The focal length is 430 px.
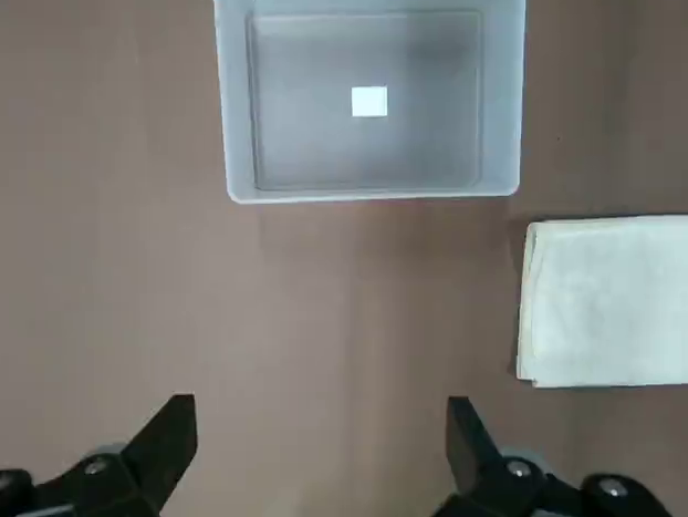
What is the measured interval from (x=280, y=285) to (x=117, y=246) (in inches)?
8.91

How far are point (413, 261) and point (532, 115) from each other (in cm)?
24.7

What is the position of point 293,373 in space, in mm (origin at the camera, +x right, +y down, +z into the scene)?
(-72, 165, 614)

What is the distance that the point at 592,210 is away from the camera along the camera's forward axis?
1.908 feet

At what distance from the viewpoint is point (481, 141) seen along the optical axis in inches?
22.13

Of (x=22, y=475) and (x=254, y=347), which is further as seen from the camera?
(x=254, y=347)

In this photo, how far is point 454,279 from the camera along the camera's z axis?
0.596 metres

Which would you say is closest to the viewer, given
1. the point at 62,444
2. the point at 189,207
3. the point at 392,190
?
the point at 392,190

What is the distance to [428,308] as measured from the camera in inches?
23.68

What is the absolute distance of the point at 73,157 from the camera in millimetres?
562

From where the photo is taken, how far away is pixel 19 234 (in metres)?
0.577

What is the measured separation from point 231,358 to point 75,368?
0.736ft

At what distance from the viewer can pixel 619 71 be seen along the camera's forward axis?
1.814 ft

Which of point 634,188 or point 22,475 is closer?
point 22,475

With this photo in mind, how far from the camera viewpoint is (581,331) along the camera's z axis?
594 millimetres

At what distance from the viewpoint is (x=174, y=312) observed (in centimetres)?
59.8

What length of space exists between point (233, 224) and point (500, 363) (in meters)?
0.425

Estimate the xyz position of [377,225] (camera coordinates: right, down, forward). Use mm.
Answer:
(46, -45, 582)

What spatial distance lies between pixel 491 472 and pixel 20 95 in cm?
68.6

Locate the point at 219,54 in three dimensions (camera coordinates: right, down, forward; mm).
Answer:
(-133, -218, 461)

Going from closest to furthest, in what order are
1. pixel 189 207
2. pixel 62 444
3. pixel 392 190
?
pixel 392 190
pixel 189 207
pixel 62 444

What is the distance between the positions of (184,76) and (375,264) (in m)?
0.347
